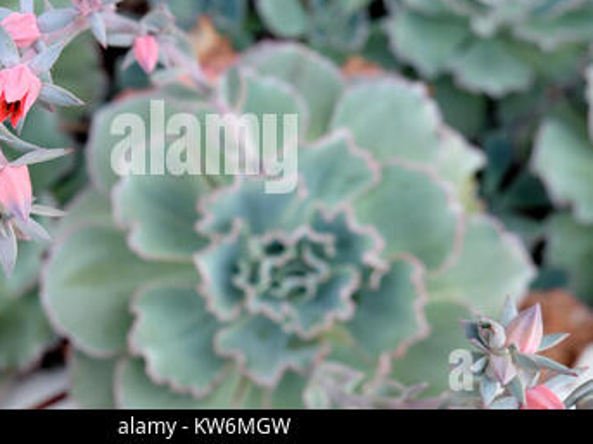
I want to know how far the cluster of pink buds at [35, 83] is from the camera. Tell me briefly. It's about 32.0 centimeters away.
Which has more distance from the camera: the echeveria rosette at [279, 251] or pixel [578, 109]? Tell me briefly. Pixel [578, 109] is deeper.
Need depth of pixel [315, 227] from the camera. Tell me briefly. Close to 52.2 centimeters.
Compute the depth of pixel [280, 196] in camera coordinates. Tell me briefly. Approximately 50.2 centimeters.
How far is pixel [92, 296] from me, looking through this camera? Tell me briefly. 53.2 centimeters or so.
